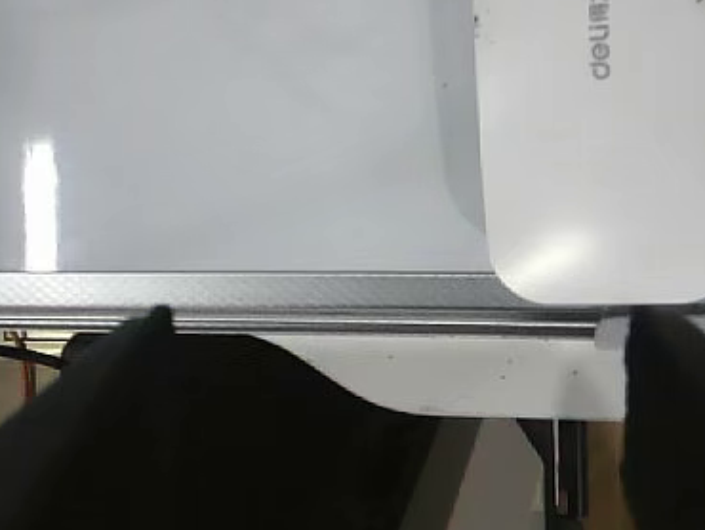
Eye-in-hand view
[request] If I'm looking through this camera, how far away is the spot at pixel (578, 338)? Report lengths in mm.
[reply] 258 mm
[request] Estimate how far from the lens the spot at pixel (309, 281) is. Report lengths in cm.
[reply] 28.0 cm
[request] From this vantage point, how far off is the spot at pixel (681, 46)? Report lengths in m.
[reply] 0.214 m
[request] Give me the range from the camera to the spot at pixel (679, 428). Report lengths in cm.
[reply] 10.3 cm
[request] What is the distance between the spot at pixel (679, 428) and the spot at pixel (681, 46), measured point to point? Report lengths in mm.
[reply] 137 mm
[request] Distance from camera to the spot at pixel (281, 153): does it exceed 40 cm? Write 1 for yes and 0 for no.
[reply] 0
